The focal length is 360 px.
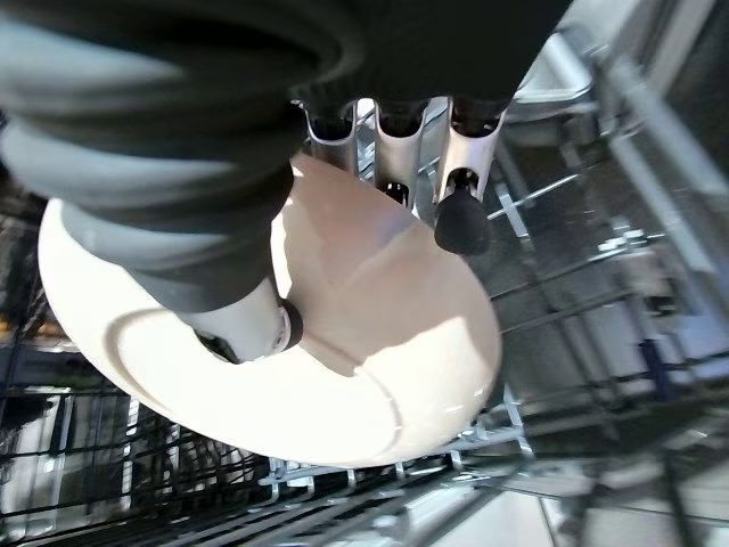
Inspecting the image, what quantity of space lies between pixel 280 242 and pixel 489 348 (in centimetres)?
7.5

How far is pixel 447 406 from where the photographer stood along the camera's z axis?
0.390 feet

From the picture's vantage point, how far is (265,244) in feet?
0.237

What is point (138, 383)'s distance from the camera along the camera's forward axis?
160 mm

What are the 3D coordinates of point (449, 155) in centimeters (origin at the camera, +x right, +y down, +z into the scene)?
(3.3, -4.3, 11.5)

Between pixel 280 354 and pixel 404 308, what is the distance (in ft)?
0.178

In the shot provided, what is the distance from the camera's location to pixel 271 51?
47 millimetres

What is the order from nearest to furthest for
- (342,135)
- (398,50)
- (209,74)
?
1. (209,74)
2. (398,50)
3. (342,135)

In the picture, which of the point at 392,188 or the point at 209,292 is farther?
the point at 392,188

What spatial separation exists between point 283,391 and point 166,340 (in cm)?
5.1

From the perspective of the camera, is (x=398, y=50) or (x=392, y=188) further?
(x=392, y=188)

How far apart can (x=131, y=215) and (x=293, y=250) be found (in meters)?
0.066

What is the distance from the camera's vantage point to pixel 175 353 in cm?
14.8

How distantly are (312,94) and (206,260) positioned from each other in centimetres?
3.7

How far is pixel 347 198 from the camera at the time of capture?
0.388 ft

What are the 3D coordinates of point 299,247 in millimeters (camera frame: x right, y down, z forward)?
(-16, -14, 117)

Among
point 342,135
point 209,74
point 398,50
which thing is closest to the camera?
point 209,74

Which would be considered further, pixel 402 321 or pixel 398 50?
pixel 402 321

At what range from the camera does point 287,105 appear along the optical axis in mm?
57

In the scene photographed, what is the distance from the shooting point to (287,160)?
0.200 ft

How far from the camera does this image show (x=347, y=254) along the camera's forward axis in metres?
0.118

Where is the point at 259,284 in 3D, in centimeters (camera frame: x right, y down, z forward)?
(-1.9, -0.1, 7.8)
